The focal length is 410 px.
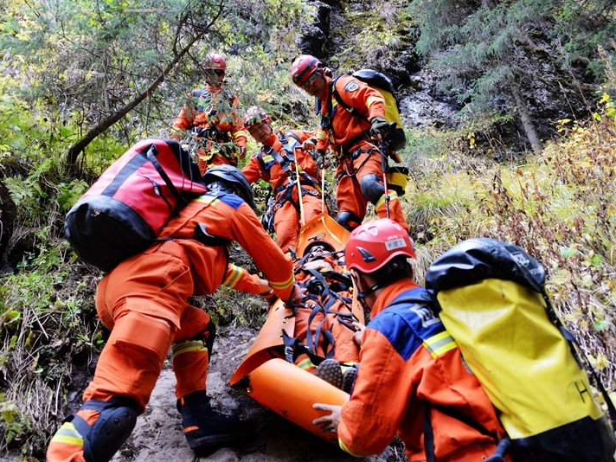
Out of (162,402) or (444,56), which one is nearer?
(162,402)

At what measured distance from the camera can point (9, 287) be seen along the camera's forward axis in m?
3.75

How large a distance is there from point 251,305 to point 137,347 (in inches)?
114

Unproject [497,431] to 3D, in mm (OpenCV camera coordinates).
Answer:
(751, 793, 1661)

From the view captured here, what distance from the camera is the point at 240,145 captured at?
6679 mm

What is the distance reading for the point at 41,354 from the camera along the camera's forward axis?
346cm

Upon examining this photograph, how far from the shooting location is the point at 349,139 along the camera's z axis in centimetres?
551

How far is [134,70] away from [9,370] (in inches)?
140

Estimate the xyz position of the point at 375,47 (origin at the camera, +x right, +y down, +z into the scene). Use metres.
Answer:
(2.16, -5.88, 13.29)

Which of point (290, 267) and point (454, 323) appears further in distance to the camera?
point (290, 267)

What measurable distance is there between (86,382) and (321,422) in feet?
7.48

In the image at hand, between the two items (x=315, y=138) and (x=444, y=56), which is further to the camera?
(x=444, y=56)

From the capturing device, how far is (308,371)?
3.07 meters

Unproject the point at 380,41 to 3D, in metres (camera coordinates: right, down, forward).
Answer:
(2.33, -6.16, 13.48)

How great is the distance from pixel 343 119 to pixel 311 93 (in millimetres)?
604

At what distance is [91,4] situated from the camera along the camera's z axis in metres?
4.49

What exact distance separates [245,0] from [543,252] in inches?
157

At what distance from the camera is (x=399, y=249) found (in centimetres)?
242

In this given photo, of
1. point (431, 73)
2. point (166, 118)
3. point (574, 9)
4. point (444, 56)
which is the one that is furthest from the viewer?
point (431, 73)

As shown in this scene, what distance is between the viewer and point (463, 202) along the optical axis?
19.1 feet

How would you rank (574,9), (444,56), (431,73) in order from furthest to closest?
(431,73), (444,56), (574,9)

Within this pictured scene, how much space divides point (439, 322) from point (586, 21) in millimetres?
9414

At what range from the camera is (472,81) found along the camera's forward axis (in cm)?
1188
